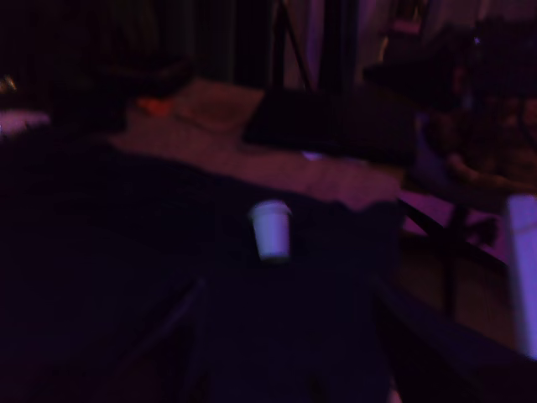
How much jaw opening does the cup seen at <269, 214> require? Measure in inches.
1.1 in.
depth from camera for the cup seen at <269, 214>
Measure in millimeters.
301 mm.
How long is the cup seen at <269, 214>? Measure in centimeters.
4.8 cm.
